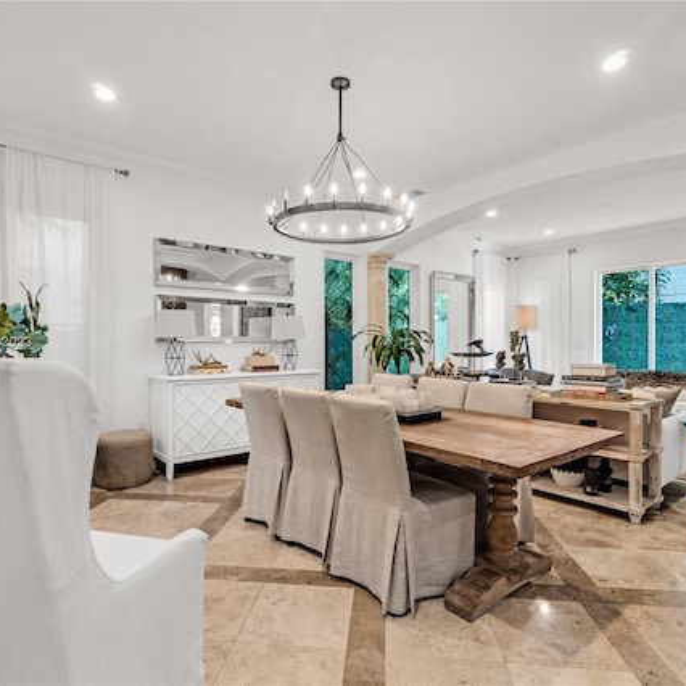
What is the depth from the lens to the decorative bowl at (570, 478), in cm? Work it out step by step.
Edges: (550, 473), (585, 477)
True size across the view ~ 26.1 cm
Size in pixels = sqrt((585 - 550)**2 + (477 - 473)**2) = 35 px
Focal length ~ 470 px
Depth = focal length * true size / size in pixels = 470 * 26.1 / 35 = 350.5 cm
